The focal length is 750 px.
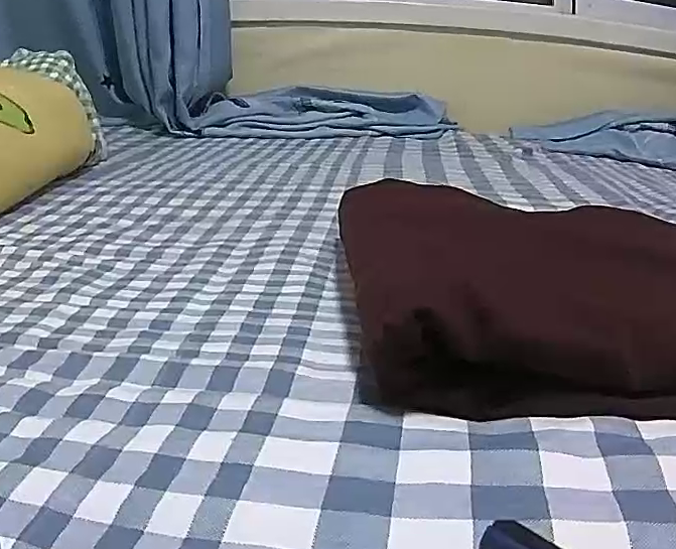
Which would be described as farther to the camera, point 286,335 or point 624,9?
point 624,9

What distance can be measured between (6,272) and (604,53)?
1443 millimetres

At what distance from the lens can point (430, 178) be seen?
1055mm

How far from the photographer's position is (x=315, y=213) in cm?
81.1

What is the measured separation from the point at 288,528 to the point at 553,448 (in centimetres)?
14.1

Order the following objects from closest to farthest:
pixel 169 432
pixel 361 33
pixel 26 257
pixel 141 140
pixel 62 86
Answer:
pixel 169 432, pixel 26 257, pixel 62 86, pixel 141 140, pixel 361 33

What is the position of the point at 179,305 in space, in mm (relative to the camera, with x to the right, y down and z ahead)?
(-111, 22, 519)

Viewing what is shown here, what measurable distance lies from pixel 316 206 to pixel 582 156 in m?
0.76

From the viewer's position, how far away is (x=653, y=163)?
136.5 centimetres

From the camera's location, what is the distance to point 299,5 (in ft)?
5.24

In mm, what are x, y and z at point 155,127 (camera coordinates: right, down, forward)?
(-375, -312, 1512)

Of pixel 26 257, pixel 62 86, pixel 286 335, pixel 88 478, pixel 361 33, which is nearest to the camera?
pixel 88 478

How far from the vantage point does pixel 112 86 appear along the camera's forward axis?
5.068ft

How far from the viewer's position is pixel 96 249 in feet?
2.19

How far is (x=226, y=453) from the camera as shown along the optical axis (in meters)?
0.33

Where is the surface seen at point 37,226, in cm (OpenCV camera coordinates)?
(-31.8, -5.6, 75.1)

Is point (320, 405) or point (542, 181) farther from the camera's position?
point (542, 181)

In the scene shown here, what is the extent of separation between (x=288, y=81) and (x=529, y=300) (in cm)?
132.8

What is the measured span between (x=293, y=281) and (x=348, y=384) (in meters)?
0.18

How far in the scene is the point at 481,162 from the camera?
48.76 inches

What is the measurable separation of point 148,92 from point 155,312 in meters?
1.08

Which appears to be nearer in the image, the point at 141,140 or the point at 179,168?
the point at 179,168

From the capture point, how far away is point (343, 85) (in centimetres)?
163.6
